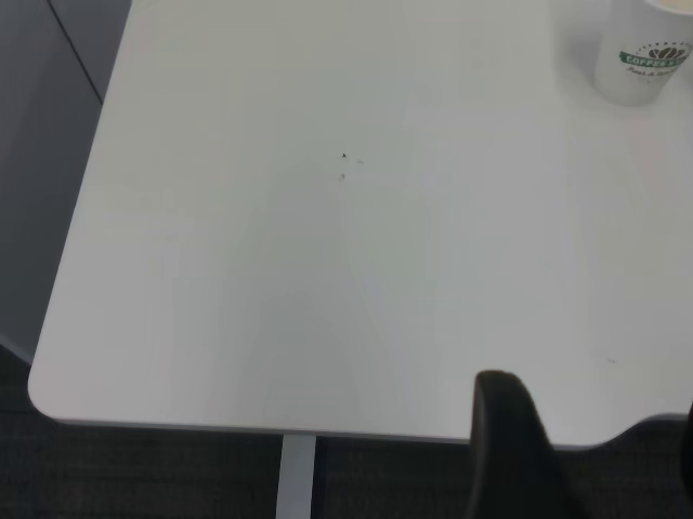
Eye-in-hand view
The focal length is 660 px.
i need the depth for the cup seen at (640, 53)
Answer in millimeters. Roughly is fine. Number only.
519
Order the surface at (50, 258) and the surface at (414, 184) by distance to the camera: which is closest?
surface at (414, 184)
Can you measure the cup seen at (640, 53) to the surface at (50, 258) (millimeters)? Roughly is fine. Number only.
870
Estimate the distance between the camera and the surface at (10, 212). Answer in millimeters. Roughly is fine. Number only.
899
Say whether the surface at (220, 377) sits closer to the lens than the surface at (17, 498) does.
yes
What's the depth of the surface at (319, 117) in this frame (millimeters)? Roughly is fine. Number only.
579
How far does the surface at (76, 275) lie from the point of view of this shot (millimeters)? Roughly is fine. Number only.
517
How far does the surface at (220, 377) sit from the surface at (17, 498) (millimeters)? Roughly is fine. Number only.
995
